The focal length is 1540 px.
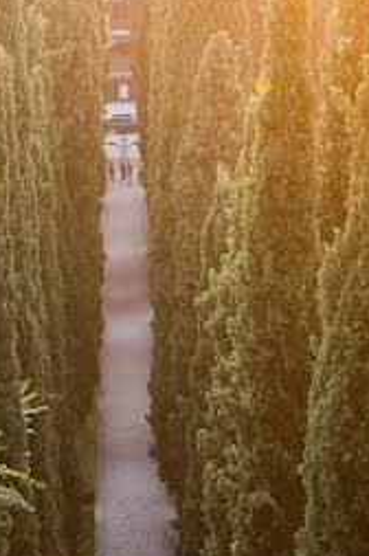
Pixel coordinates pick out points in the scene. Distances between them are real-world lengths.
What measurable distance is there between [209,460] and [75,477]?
30.6ft

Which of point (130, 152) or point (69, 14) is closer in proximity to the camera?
point (69, 14)

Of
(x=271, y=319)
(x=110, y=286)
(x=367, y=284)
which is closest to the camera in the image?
(x=367, y=284)

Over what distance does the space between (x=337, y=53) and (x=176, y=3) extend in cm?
1493

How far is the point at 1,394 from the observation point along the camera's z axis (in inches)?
935

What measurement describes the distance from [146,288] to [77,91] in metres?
11.7

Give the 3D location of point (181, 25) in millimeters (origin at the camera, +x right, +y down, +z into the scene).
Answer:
(-75, -5772, 35040)

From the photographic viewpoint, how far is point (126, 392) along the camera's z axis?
4227cm

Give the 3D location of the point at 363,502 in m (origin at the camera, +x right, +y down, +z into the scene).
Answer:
(1.91, 2.39, 16.60)

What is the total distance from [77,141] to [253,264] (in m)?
20.8

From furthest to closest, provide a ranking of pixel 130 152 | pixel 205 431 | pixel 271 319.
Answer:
pixel 130 152 > pixel 205 431 > pixel 271 319

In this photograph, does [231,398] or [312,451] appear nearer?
[312,451]

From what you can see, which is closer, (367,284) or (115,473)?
(367,284)

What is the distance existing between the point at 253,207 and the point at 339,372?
11.7ft

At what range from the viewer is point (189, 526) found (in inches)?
1179

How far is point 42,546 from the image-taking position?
27889mm

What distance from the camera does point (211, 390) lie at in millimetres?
25651

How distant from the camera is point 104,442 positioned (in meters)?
39.2

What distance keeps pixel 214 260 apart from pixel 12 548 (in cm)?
740

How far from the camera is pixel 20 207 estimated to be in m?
27.8

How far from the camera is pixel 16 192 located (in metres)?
27.5

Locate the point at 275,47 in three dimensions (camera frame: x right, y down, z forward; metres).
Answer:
(1.15, -2.91, 19.36)

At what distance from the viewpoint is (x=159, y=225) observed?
38.7 meters
